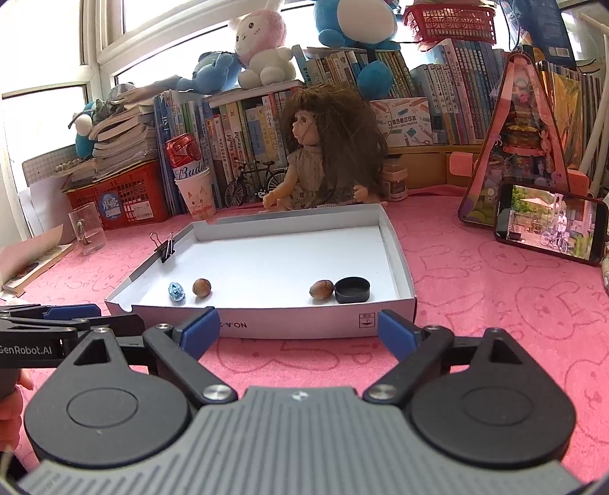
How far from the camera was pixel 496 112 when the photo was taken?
267 mm

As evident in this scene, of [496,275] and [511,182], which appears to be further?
[511,182]

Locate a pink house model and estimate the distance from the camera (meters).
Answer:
[525, 145], 0.271 meters

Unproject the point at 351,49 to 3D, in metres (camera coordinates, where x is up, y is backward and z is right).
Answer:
(0.410, -0.496, 0.108)

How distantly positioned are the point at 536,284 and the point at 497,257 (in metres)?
0.065

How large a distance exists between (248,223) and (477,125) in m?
0.502

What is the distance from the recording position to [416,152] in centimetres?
49.2

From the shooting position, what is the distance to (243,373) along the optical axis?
0.645ft

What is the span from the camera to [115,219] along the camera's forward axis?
25.86 inches

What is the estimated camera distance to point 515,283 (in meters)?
0.227

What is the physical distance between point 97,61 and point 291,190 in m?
0.934

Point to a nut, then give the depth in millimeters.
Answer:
(201, 286), 290 millimeters

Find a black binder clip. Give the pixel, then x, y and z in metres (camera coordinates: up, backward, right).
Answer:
(165, 246), at (-0.006, -0.358, -0.186)

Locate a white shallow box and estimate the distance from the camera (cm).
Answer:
[305,328], 21.3 cm

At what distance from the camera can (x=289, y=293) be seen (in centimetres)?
28.4

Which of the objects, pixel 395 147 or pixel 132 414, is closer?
pixel 132 414

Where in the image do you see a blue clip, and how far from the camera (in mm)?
[176, 292], 287 mm

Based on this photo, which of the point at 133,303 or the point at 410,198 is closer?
the point at 133,303

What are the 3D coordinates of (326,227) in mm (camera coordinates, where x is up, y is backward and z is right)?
(21, -412, 37)

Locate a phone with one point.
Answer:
(552, 225)

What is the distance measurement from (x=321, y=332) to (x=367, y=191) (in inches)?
10.83

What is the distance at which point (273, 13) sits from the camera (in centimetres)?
51.2

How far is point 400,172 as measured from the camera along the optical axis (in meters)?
0.473
